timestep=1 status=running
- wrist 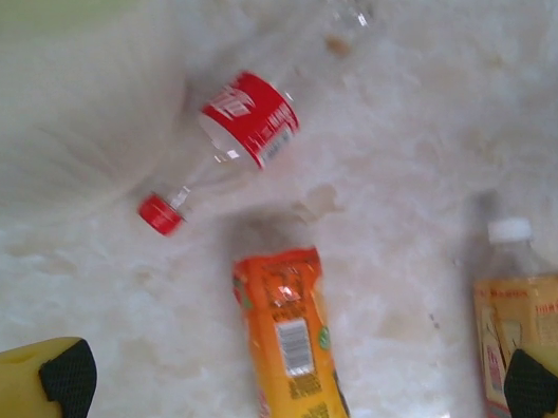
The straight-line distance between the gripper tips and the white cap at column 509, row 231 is 26.9cm.
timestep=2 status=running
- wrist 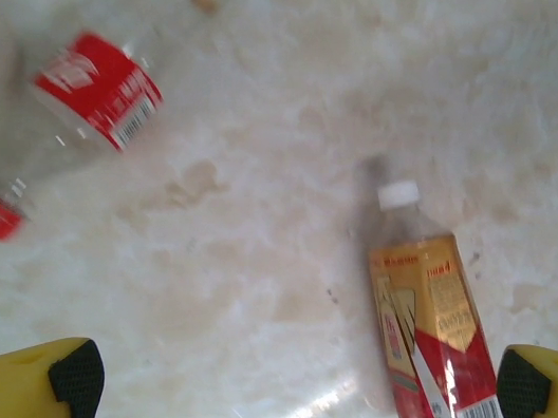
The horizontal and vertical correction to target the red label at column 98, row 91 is 11.3cm left and 3.0cm up.
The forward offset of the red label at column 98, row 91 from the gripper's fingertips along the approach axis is 16.8cm.
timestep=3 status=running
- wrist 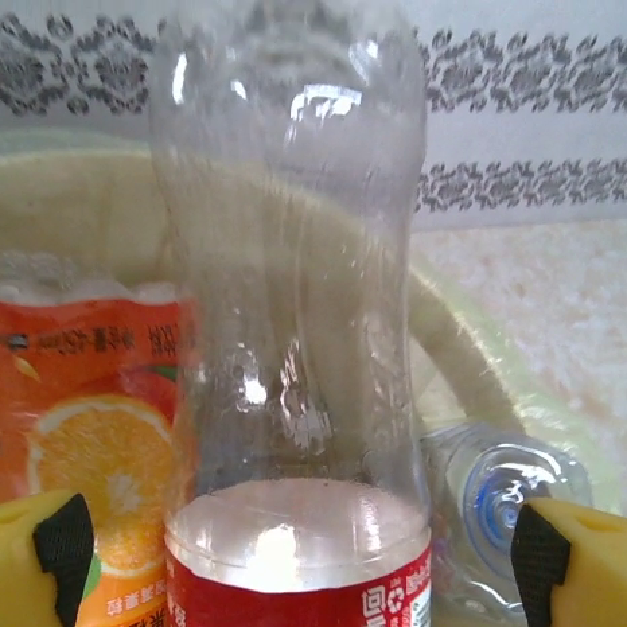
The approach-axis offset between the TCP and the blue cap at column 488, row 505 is 3.2cm.
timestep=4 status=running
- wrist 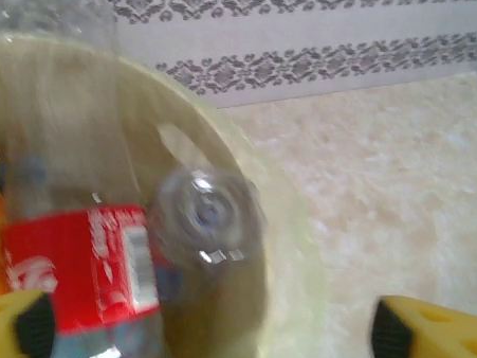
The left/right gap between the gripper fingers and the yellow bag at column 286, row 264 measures 3.3cm right.
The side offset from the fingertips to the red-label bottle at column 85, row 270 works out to 4.9cm left.
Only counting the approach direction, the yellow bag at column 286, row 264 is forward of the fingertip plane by 8.0cm.
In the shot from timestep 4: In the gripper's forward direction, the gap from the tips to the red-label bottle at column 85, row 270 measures 5.6cm.
